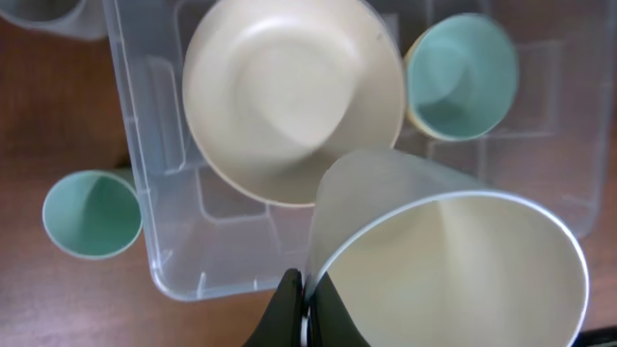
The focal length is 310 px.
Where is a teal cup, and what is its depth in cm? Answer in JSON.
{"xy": [92, 214], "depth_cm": 30.2}
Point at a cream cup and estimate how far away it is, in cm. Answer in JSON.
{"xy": [443, 270], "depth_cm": 14.6}
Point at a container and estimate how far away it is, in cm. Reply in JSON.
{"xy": [145, 212], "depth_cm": 22.0}
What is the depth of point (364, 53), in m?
0.310
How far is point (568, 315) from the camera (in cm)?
10.3
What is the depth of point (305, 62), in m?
0.322
